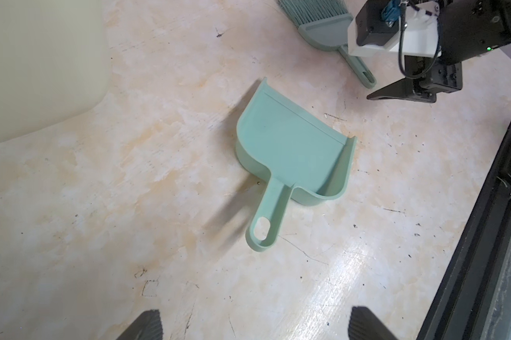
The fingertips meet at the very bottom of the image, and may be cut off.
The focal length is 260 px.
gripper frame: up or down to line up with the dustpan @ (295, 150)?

down

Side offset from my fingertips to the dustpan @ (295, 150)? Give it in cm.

5.8 right

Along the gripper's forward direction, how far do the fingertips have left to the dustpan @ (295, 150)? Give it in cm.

24.1

